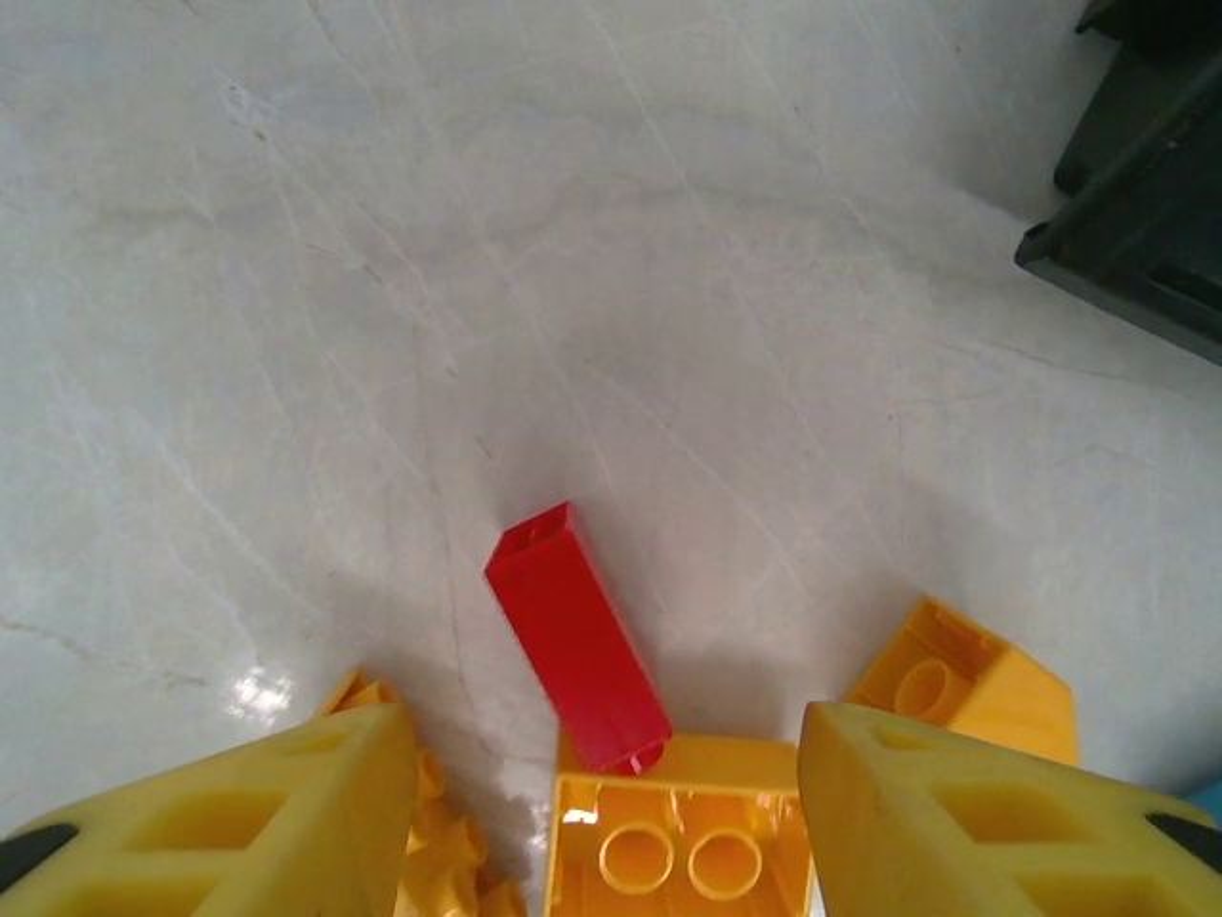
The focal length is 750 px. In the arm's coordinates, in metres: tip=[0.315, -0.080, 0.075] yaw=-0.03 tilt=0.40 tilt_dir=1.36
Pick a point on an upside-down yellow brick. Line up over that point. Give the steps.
Upside-down yellow brick: at (680, 831)
Spot straight below the gripper: (592, 672)
Offset right in the image ≈ 0.016 m
Offset up in the image ≈ -0.034 m
Image right, in the arm's axes = (cos(yaw), sin(yaw)) = (cos(-0.03), sin(-0.03)) = (1.000, -0.030)
Image up, in the arm's axes = (-sin(yaw), cos(yaw)) = (0.030, 1.000)
Move = offset right × image right + offset up × image up = 0.016 × (1.000, -0.030) + (-0.034) × (0.030, 1.000) = (0.015, -0.034) m
New position = tip + move = (0.315, -0.080) + (0.015, -0.034) = (0.330, -0.114) m
Distance to move = √(0.015² + (-0.034)²) = 0.037 m
Lined up to begin with (within 0.02 m)? 0.037 ≥ 0.02, so no
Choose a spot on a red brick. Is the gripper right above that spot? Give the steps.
Red brick: at (573, 640)
Spot straight below the gripper: (592, 672)
Offset right in the image ≈ -0.003 m
Offset up in the image ≈ 0.006 m
Image right, in the arm's axes = (cos(yaw), sin(yaw)) = (cos(-0.03), sin(-0.03)) = (1.000, -0.030)
Image up, in the arm's axes = (-sin(yaw), cos(yaw)) = (0.030, 1.000)
Move = offset right × image right + offset up × image up = -0.003 × (1.000, -0.030) + 0.006 × (0.030, 1.000) = (-0.003, 0.006) m
New position = tip + move = (0.315, -0.080) + (-0.003, 0.006) = (0.312, -0.074) m
Distance to move = √((-0.003)² + 0.006²) = 0.007 m
Lined up (within 0.02 m)? 0.007 < 0.02, so yes
